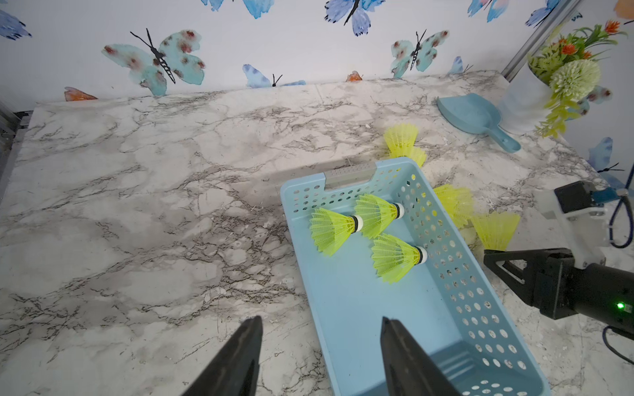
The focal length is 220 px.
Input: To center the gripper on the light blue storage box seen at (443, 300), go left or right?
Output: right
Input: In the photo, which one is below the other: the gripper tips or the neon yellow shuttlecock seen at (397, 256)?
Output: the gripper tips
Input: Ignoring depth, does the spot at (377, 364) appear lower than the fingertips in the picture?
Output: yes
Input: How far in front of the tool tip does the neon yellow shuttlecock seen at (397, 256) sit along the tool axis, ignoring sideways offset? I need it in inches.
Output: 7.5 inches
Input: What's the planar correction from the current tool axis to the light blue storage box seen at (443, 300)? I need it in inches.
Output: 7.1 inches to the right, 7.1 inches down
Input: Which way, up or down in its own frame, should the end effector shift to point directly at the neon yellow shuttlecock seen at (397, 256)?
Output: down
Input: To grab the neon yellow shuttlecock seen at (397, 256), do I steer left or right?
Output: right
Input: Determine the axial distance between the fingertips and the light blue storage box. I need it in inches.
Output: 6.6 inches
